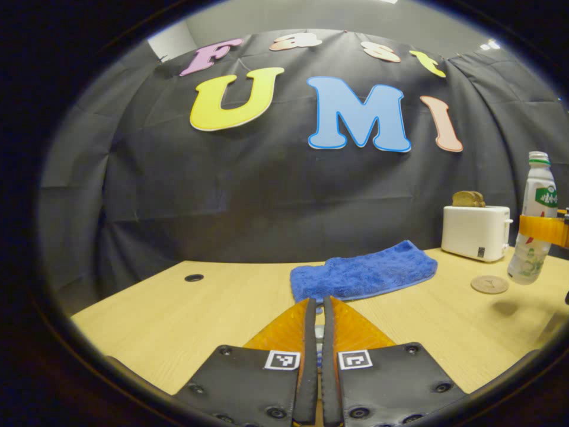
**Question:** I need to know: is point (471, 174) nearer the camera than point (223, 288) is?
**Answer:** no

**Question:** What's the distance to point (303, 126) from the camera position?
**Answer:** about 52.8 cm

**Question:** From the camera, how far is point (233, 214)?
**Answer:** about 57.0 cm

**Question:** the depth at point (262, 226)?
**Answer:** about 57.3 cm

**Question:** Report the point-to-point distance between point (397, 213) and point (471, 174).
**Answer:** about 45.8 cm

**Question:** I'd like the distance from the camera to point (397, 213).
**Answer:** about 53.0 cm

